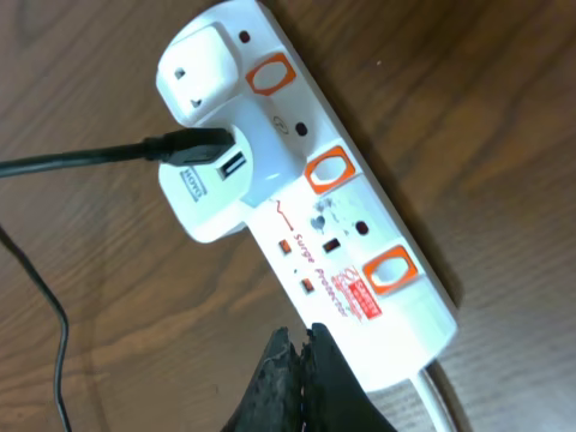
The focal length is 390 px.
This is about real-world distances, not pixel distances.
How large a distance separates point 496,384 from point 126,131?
26.7 cm

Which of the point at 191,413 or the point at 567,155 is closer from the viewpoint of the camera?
the point at 567,155

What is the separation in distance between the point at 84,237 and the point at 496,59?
0.966ft

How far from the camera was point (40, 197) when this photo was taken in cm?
31.7

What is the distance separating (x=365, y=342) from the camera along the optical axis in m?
0.188

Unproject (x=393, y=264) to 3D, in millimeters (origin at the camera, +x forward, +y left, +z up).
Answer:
(179, -48, -22)

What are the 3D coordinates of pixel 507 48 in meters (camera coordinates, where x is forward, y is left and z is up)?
(0.168, -0.096, 0.073)

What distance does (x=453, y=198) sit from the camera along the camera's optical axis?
186 millimetres

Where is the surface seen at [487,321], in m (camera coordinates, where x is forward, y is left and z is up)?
(0.187, -0.096, -0.051)

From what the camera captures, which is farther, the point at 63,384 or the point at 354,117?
the point at 63,384

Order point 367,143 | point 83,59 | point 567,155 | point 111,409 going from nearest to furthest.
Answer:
point 567,155 → point 367,143 → point 83,59 → point 111,409

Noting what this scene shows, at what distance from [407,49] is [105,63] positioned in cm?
20.3

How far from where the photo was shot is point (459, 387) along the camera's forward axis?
197 mm

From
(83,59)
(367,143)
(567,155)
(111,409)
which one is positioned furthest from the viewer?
(111,409)

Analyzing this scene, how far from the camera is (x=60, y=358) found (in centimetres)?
33.2

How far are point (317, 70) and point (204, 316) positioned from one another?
0.170 metres

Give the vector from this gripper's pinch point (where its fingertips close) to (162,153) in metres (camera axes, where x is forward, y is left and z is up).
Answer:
(0.044, 0.045, 0.057)

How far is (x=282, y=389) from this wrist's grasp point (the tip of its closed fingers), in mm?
31

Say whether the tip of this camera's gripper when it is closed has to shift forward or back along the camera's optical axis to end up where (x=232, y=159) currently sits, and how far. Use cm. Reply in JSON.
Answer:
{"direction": "forward", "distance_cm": 7.2}

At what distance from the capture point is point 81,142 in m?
0.288

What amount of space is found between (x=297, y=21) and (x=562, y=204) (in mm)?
156

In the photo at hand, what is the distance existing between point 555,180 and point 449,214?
0.045 meters

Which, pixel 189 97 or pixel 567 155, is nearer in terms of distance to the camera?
pixel 567 155

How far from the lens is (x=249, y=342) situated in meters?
0.248

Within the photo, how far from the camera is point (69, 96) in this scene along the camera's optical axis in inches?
11.31

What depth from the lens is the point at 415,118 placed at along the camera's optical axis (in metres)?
0.188

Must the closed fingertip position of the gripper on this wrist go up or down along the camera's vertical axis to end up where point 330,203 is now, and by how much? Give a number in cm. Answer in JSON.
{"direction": "up", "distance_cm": 4.0}
